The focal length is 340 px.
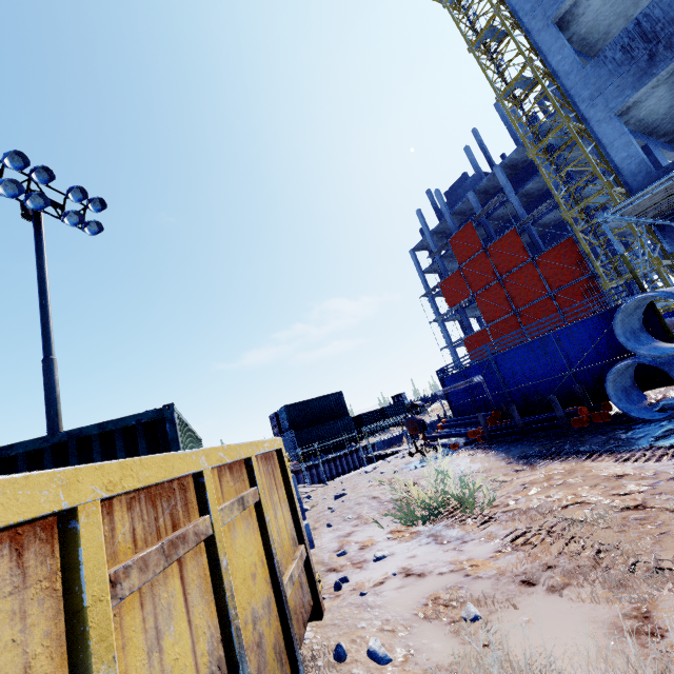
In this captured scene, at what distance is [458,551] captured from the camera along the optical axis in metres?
3.85

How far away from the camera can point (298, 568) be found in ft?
9.16

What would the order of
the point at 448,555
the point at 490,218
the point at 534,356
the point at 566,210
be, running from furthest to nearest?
the point at 490,218
the point at 566,210
the point at 534,356
the point at 448,555

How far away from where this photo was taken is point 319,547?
533 centimetres

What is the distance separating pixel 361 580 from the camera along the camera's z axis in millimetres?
3895

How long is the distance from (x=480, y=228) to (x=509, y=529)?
4376 cm

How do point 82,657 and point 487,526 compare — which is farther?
point 487,526

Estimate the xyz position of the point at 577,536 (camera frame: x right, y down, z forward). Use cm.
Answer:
(222, 184, 311)

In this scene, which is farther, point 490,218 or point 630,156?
point 490,218

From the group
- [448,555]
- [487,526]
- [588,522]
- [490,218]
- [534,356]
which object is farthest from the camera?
[490,218]

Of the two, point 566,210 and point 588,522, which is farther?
point 566,210

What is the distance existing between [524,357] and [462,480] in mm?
6027

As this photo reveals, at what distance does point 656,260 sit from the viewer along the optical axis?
1777 centimetres

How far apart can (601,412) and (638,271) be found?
16602 millimetres

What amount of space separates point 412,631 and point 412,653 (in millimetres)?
279

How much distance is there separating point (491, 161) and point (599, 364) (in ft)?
158

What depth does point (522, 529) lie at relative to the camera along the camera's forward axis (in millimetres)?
3791

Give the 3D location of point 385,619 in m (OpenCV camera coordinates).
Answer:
(0.42, 2.45, 2.92)

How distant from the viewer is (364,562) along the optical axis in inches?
172

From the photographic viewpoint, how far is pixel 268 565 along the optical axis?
2299mm

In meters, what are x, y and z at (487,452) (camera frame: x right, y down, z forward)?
(3.68, 2.83, 8.27)

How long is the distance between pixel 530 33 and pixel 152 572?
17.0 metres

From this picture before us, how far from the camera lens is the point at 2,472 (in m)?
4.02
